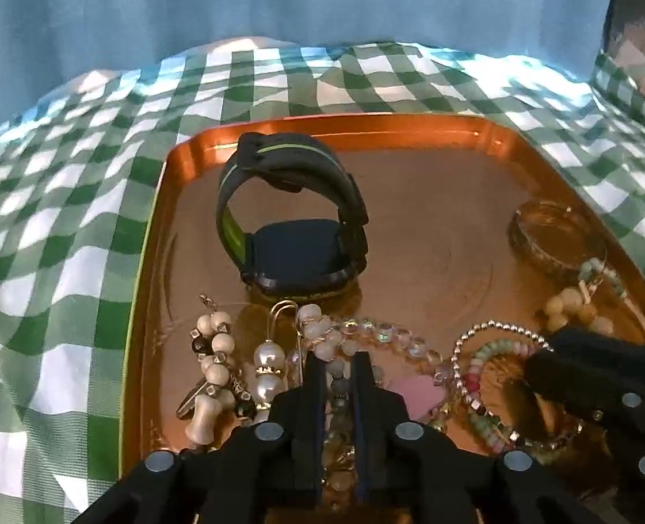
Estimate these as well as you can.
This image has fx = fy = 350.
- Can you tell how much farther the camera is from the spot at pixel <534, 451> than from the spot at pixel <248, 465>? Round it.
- 0.03 meters
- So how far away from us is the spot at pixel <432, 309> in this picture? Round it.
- 0.15 meters
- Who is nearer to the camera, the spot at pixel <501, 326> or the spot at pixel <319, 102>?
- the spot at pixel <501, 326>
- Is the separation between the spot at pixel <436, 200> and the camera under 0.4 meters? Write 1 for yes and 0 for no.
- 1
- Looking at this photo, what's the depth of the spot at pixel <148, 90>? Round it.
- 0.33 meters
